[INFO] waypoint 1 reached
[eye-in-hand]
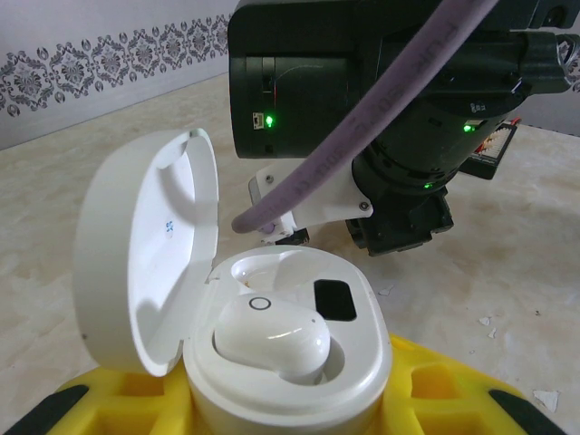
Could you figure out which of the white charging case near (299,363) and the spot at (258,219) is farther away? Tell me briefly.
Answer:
The spot at (258,219), I'd say.
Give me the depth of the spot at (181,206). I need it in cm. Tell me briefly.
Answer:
Looks like 8.8cm.
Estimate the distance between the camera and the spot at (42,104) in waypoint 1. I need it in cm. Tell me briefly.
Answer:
47.0cm, roughly.
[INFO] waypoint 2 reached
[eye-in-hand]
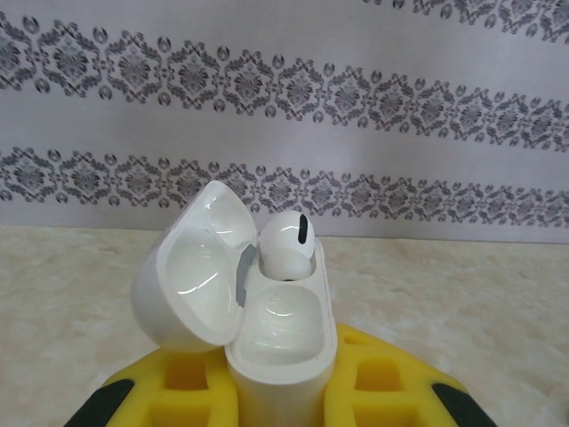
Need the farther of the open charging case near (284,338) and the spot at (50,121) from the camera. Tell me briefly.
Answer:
I'd go with the spot at (50,121).
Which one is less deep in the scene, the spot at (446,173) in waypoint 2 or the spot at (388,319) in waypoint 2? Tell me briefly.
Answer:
The nearer one is the spot at (388,319) in waypoint 2.
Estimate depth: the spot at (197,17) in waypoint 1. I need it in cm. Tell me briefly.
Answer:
Roughly 61.8cm from the viewpoint.
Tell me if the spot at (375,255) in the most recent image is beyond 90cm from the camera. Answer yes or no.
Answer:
no
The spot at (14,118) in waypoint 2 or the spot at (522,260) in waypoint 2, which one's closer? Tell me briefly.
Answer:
The spot at (14,118) in waypoint 2 is closest.
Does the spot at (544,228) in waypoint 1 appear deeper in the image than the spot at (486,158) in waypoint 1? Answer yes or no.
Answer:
no
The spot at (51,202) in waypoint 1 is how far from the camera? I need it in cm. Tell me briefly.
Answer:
Looks like 36.2cm.
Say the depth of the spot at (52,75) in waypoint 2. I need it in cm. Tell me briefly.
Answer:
35.4cm from the camera.
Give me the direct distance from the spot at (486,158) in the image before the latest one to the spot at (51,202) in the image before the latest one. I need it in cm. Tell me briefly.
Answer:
Best guess: 48.2cm.
